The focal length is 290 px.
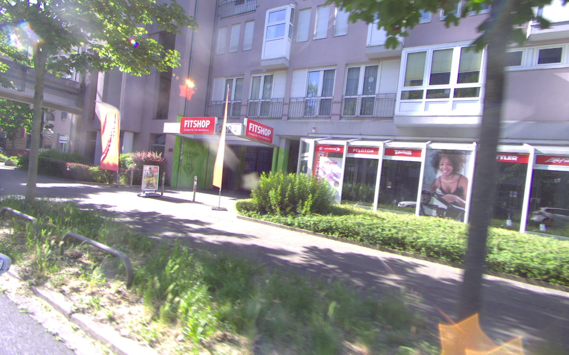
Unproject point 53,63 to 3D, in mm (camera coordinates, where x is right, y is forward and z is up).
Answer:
(-4489, 5652, 2271)

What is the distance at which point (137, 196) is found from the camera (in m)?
10.6

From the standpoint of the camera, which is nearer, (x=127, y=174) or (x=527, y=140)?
(x=527, y=140)

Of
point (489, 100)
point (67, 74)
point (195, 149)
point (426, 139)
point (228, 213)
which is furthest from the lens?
point (195, 149)

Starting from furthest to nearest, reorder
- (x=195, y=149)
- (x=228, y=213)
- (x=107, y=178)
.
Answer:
(x=195, y=149) → (x=107, y=178) → (x=228, y=213)

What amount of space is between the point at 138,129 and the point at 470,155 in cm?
1651

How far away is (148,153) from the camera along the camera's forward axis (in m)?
16.7

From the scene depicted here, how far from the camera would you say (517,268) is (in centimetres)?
500

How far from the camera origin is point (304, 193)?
7681 mm

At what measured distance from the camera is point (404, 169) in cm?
1463

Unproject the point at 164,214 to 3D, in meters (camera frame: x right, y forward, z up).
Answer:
(-3.21, 7.74, -0.74)

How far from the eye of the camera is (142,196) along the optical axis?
10506 mm

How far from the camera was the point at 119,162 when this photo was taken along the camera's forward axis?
15.8 m

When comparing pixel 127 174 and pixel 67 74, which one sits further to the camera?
pixel 127 174

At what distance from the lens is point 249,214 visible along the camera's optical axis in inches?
323

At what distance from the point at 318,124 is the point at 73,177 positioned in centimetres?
1120

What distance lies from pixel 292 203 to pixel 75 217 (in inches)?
190

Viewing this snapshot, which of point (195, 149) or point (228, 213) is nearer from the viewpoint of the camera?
point (228, 213)

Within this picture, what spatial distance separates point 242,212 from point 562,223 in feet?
32.5

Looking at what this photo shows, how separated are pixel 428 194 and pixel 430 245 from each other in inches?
163

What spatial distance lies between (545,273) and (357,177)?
577 inches

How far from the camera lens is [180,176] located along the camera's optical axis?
1576cm

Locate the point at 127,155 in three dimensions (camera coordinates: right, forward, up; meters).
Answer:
(-8.75, 16.21, 1.61)
